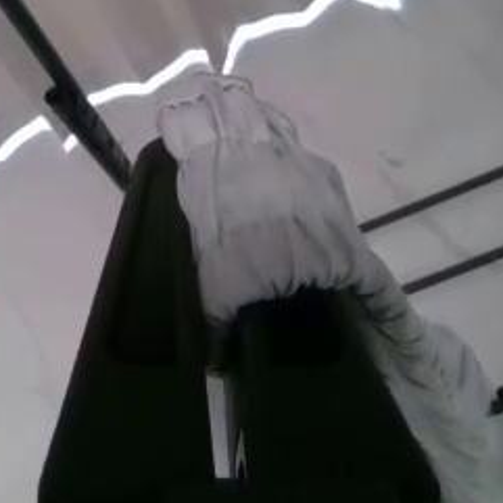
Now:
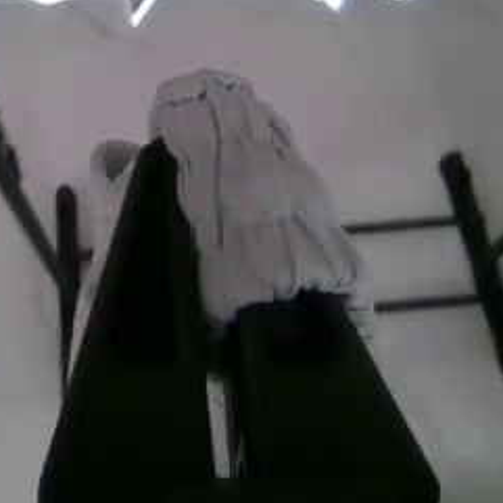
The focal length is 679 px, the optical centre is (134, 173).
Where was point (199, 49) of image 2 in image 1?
[284, 82]
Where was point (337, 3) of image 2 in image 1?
[396, 3]
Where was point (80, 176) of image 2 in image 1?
hidden
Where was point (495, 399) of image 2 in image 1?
out of view
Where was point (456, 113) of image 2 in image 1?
out of view
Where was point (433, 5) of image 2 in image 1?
out of view
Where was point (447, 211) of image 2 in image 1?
out of view
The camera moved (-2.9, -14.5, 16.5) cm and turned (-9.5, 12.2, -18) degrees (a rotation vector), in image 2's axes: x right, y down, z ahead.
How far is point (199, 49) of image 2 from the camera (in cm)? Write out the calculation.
Match in image 1: (284, 82)
Lens distortion: small
Without the rotation = (284, 82) rotated by (9.5, -12.2, 18) degrees = (180, -1)
Disparity in y = -1 - 49 = -50 px
Pixels from centre = -1 - 173 = -174 px
Depth = (focal length * move down - pixels from centre * move ahead) / disparity = (679 * (-14.5) - (-174) * 16.5) / (-50) = (-9845.5 - (-2871)) / (-50) = -6974.5 / (-50) = 139.5 cm
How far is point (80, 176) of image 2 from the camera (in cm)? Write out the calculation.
Match in image 1: hidden, so can't triangulate
Depth by eye ≈ 127.9 cm
